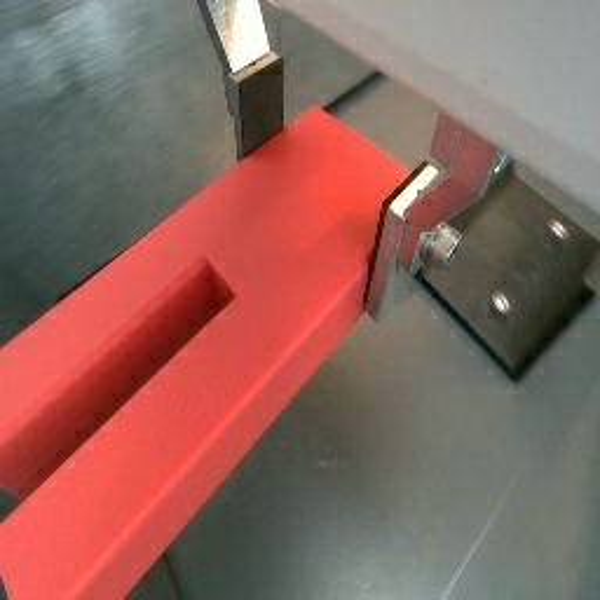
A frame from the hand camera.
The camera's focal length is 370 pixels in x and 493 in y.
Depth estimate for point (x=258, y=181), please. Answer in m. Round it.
0.14 meters
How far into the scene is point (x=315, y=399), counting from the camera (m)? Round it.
0.23 meters
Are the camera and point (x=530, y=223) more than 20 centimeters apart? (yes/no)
yes
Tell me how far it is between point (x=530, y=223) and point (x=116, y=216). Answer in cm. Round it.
31 centimeters
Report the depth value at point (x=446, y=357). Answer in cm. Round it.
24 centimeters
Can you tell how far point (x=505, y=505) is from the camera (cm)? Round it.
20 centimeters
